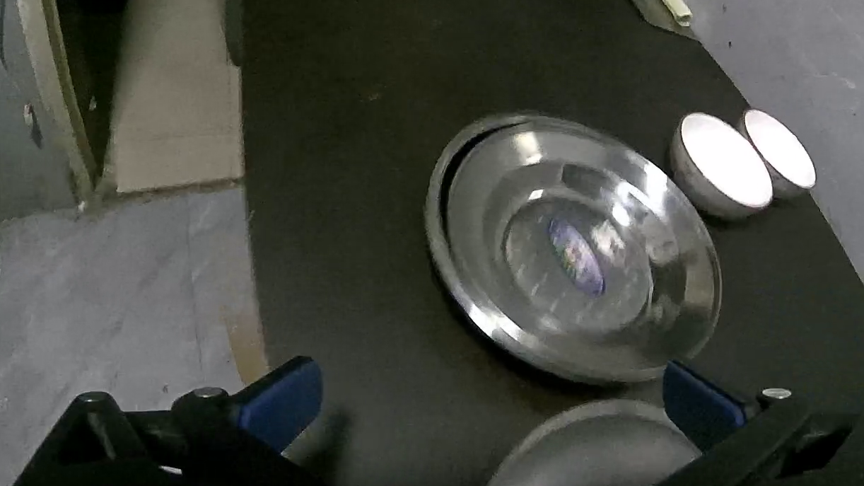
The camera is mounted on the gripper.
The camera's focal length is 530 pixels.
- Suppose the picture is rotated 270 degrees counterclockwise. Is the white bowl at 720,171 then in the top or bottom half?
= bottom
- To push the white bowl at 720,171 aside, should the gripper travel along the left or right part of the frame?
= right
